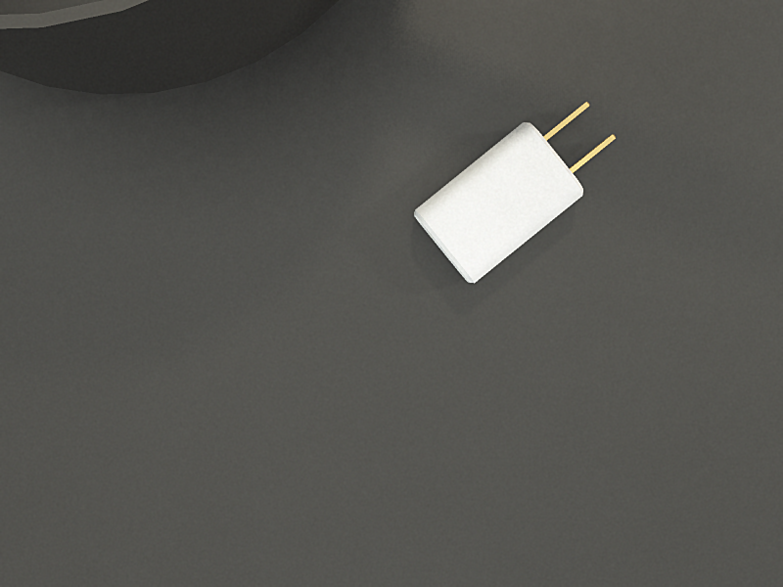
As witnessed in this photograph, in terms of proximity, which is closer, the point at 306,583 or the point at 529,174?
the point at 529,174

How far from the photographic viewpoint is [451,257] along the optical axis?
339 millimetres

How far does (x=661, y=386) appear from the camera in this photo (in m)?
0.358

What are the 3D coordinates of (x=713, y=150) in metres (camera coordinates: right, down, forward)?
(0.102, -0.045, 0.356)

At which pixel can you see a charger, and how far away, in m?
[502,200], 0.338 m

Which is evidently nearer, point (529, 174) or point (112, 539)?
point (529, 174)

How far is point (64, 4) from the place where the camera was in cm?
35.0

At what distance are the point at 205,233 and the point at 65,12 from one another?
0.406 ft

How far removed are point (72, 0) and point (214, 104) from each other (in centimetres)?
5.4

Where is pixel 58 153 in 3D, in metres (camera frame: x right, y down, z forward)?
(-0.105, -0.044, 0.356)

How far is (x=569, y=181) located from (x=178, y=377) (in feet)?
0.448

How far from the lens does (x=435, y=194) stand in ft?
1.125

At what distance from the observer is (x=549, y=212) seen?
339 mm

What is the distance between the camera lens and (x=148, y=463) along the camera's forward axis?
1.177 ft

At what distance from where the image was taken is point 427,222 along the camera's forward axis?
338 mm

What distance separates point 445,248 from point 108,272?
0.108m

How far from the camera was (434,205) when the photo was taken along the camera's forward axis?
0.339 m
